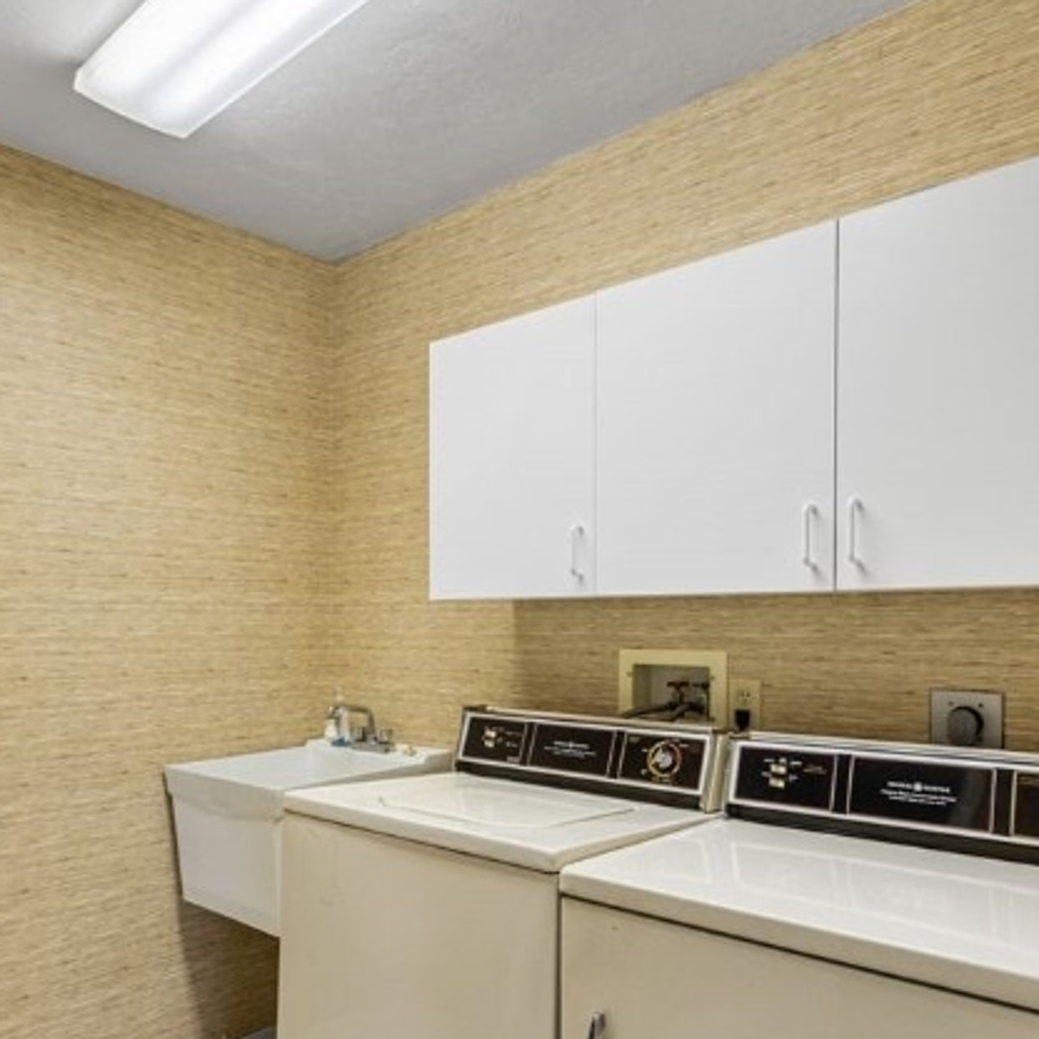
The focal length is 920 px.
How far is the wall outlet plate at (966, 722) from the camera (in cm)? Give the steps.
Opposite edges: (928, 718), (1005, 718)
True size ~ 14.1 cm
Apparent size = 1005 - 928 = 77 px
Depth = focal length * true size / apparent size = 920 * 14.1 / 77 = 168.5 cm
